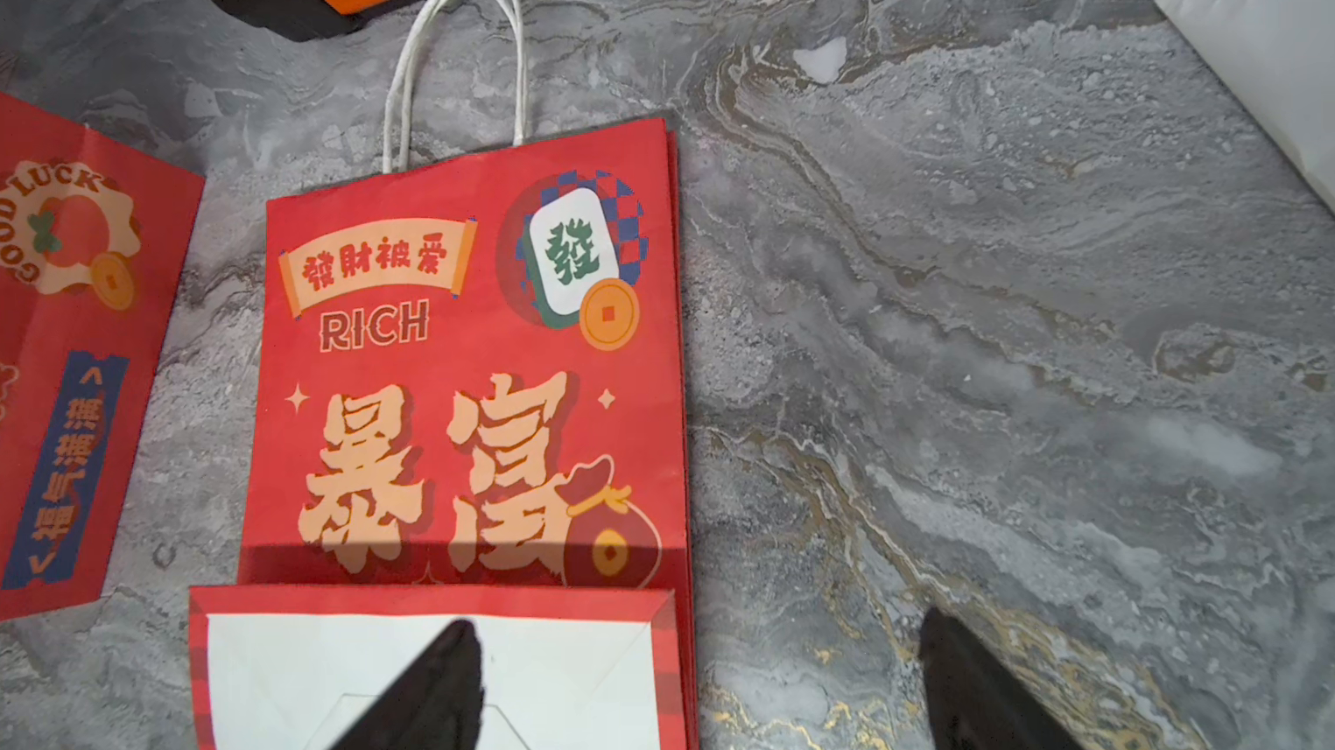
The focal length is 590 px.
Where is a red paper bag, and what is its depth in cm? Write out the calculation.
Pixel: (46, 223)
Edge pixels: (47, 115), (47, 609)
Size in the image = 609 - 115 = 494 px
True size ≈ 21.2 cm
Depth = focal length × true size / size in the image = 590 × 21.2 / 494 = 25.3 cm
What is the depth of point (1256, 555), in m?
0.17
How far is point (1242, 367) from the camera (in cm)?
18.0
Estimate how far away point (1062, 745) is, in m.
0.07
